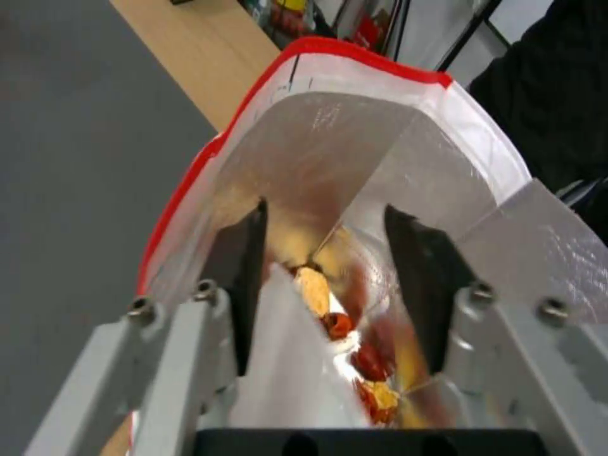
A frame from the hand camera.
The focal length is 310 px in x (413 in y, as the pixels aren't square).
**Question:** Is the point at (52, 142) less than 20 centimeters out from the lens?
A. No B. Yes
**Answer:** A.

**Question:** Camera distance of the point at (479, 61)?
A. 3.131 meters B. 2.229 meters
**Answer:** B.

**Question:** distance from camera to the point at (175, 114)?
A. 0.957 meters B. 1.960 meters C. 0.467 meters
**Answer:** C.

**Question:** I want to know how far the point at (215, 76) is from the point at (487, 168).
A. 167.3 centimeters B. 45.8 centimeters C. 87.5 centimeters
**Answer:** B.

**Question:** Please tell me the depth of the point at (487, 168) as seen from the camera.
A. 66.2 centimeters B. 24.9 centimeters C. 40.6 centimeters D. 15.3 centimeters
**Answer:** B.

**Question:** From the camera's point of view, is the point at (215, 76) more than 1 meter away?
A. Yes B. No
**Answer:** B.

